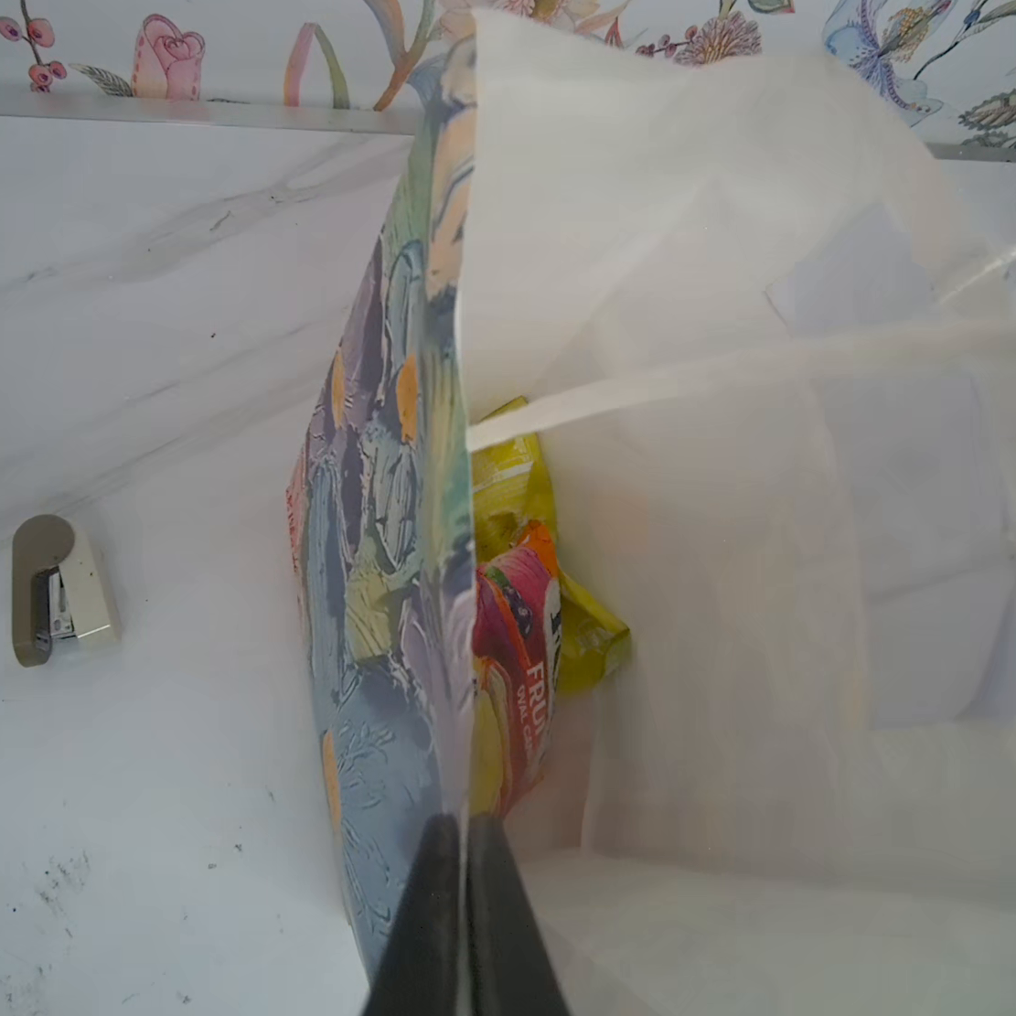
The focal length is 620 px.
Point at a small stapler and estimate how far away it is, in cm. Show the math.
Pixel: (61, 603)
Edge pixels: (32, 518), (67, 637)
Span in the image = sqrt((67 - 32)**2 + (637 - 518)**2) = 124 px
Actual span ~ 5.8 cm
Distance = focal length * actual span / span in the image = 620 * 5.8 / 124 = 29.0 cm
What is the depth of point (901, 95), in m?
0.624
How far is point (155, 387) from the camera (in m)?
0.366
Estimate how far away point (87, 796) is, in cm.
29.1
